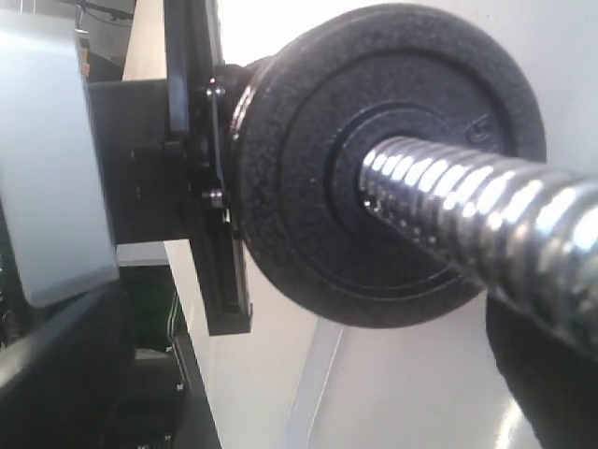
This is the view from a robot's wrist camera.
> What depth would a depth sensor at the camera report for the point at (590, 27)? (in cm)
17.0 cm.
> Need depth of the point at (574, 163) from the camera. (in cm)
16.8 cm.
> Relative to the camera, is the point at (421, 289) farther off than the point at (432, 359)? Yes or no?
No.
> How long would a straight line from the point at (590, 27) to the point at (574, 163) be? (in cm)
5.1 cm.
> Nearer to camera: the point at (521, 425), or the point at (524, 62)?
The point at (521, 425).
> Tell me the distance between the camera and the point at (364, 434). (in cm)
24.4 cm.
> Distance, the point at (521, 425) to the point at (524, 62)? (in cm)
14.0 cm.
